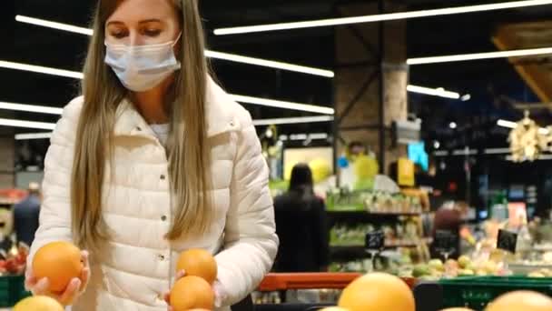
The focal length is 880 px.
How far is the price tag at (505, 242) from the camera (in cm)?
466.8
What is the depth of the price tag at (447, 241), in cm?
604.7
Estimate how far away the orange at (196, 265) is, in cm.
152.1
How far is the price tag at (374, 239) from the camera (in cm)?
596.9
